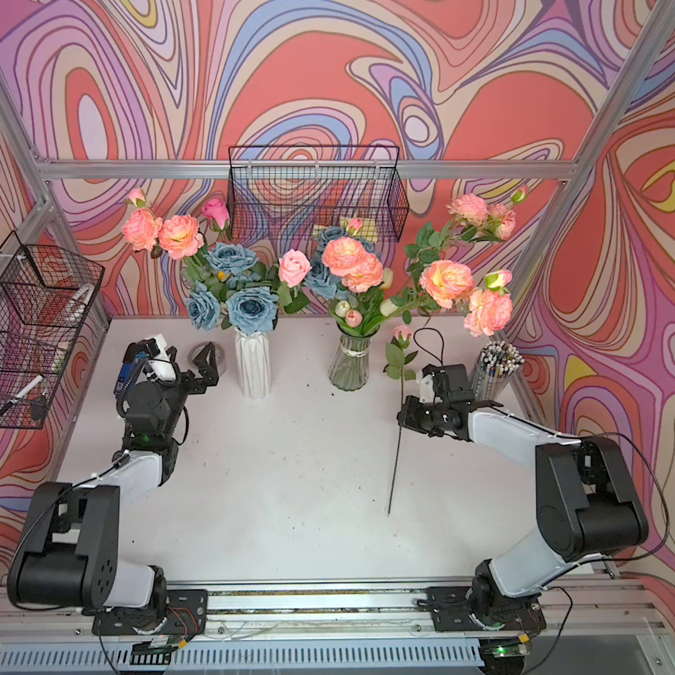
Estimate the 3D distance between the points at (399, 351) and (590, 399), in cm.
41.8
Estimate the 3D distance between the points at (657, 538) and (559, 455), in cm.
47.7
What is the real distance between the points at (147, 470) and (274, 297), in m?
0.358
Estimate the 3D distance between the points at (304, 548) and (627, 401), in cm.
69.8
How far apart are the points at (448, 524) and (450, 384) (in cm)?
31.2
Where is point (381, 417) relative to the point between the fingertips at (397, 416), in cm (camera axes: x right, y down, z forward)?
-2.6, 1.0, 5.2
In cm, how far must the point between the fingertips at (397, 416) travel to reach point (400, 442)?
6.4
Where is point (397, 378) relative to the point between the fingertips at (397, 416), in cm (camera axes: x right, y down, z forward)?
1.0, -8.6, 4.2
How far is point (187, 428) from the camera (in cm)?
79.7
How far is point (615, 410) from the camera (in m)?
0.832
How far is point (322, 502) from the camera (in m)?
0.883
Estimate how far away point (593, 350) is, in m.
0.895
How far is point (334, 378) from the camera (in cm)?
106.6
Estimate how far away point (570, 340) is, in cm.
96.7
